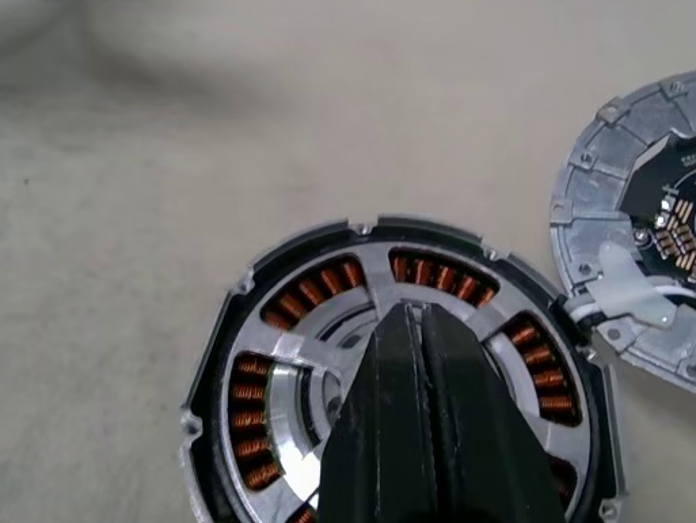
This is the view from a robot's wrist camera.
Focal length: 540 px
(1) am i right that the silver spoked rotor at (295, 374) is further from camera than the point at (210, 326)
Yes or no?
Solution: no
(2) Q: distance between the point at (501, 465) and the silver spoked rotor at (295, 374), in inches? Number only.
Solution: 2.0
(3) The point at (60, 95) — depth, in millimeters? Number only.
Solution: 165
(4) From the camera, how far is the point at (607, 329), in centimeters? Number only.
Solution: 10.8
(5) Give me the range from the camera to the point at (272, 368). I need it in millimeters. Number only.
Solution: 104
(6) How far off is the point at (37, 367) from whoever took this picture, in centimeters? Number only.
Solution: 12.1
